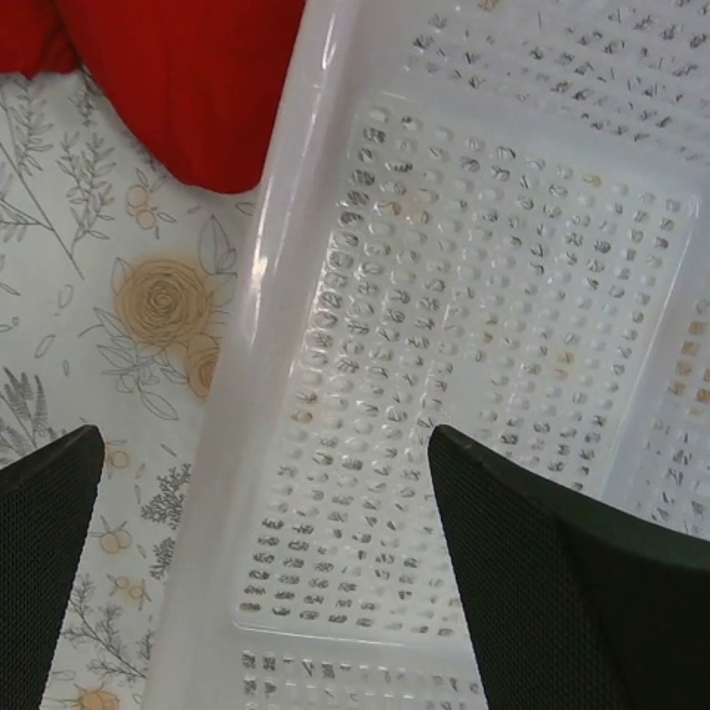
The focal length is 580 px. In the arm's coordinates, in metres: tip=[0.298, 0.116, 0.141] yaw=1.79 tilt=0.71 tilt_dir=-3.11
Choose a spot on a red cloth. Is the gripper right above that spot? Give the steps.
Red cloth: at (191, 70)
Going straight down, the gripper lands at: (224, 355)
Gap right in the image ≈ -0.014 m
Gap up in the image ≈ 0.112 m
Image right, in the arm's axes = (cos(yaw), sin(yaw)) = (cos(1.79), sin(1.79)) = (-0.217, 0.976)
Image up, in the arm's axes = (-sin(yaw), cos(yaw)) = (-0.976, -0.217)
Move = gap right × image right + gap up × image up = -0.014 × (-0.217, 0.976) + 0.112 × (-0.976, -0.217) = (-0.106, -0.038) m
Target = tip + move = (0.298, 0.116) + (-0.106, -0.038) = (0.192, 0.078) m
Distance to move = √((-0.106)² + (-0.038)²) = 0.113 m
Lined up (within 0.02 m)? 0.113 ≥ 0.02, so no
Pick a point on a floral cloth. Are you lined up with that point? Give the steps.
Floral cloth: at (11, 284)
Going straight down, the gripper lands at: (224, 355)
Gap right in the image ≈ -0.093 m
Gap up in the image ≈ 0.034 m
Image right, in the arm's axes = (cos(yaw), sin(yaw)) = (cos(1.79), sin(1.79)) = (-0.217, 0.976)
Image up, in the arm's axes = (-sin(yaw), cos(yaw)) = (-0.976, -0.217)
Move = gap right × image right + gap up × image up = -0.093 × (-0.217, 0.976) + 0.034 × (-0.976, -0.217) = (-0.013, -0.098) m
Target = tip + move = (0.298, 0.116) + (-0.013, -0.098) = (0.285, 0.018) m
Distance to move = √((-0.013)² + (-0.098)²) = 0.099 m
Lined up (within 0.02 m)? 0.099 ≥ 0.02, so no
